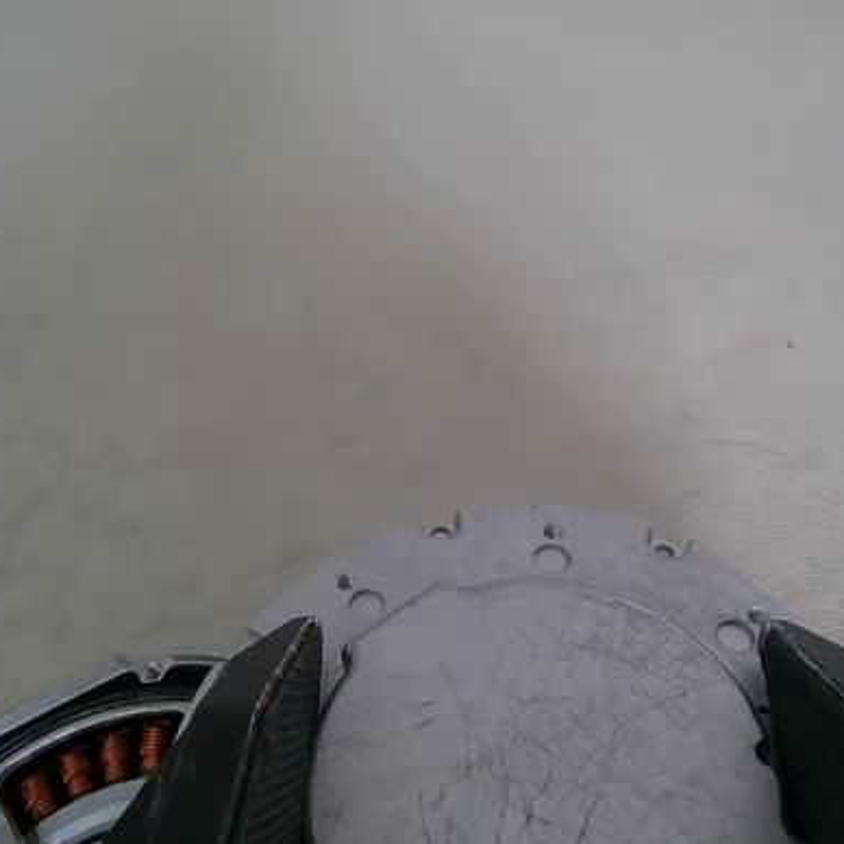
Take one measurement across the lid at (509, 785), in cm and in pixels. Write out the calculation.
Real span: about 5.1 cm
Opposite edges: (309, 815), (765, 748)
Span in the image = sqrt((765 - 309)^2 + (815 - 748)^2) = 461 px
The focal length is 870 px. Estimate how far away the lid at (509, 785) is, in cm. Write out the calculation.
Distance = focal length * real span / span in the image = 870 * 5.1 / 461 = 9.6 cm
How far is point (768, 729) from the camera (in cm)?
9.7
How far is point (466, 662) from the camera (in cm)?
10.2
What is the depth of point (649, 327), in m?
0.173
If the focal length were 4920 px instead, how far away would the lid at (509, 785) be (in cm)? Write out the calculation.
Distance = focal length * real span / span in the image = 4920 * 5.1 / 461 = 54.4 cm
